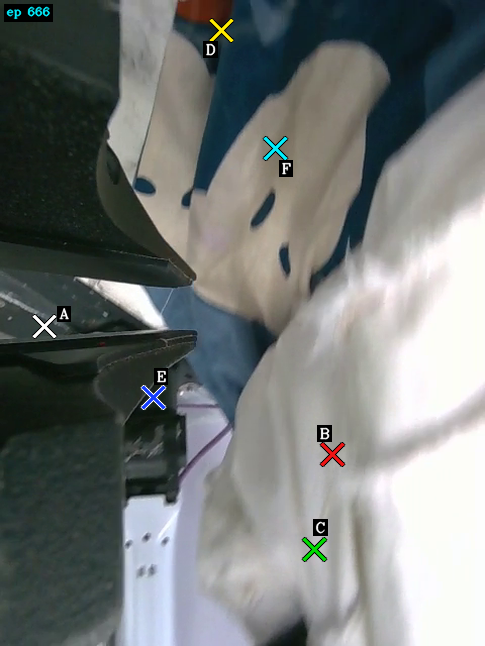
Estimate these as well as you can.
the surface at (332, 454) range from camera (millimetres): 120
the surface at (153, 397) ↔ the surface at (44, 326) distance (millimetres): 130
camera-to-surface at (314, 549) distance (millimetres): 120
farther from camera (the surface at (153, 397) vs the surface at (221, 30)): surface at (153, 397)
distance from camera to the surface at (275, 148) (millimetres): 157
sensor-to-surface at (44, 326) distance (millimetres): 375
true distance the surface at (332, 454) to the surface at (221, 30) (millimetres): 167
